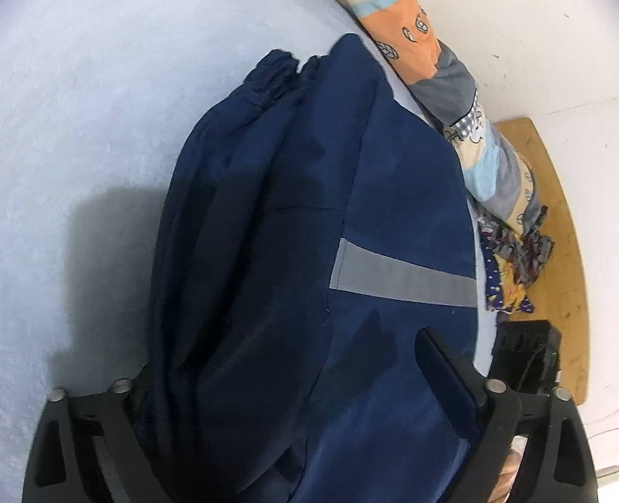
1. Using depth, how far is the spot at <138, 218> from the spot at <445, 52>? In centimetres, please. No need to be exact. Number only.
65
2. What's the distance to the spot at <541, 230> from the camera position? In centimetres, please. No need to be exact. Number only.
71
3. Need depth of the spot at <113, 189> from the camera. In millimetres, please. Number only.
79
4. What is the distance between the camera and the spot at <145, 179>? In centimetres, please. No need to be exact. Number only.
9
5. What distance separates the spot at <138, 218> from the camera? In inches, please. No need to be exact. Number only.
3
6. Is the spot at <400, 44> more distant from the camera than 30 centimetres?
Yes.
